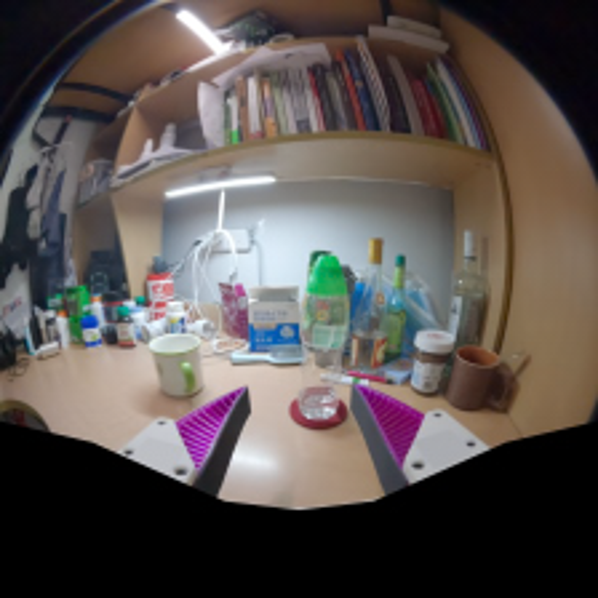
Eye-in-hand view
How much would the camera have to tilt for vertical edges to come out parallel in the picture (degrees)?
11°.
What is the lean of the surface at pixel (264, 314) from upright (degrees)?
2°.
